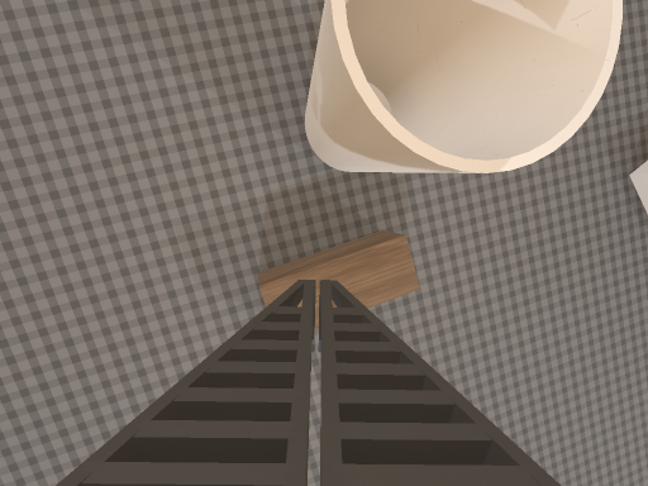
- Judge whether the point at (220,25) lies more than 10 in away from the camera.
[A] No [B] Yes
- [A] No
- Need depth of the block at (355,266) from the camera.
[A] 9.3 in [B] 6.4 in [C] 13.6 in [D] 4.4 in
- [B] 6.4 in
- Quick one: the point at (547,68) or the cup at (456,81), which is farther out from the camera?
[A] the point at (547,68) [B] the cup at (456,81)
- [B] the cup at (456,81)
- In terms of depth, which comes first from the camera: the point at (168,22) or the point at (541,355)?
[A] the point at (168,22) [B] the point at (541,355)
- [A] the point at (168,22)
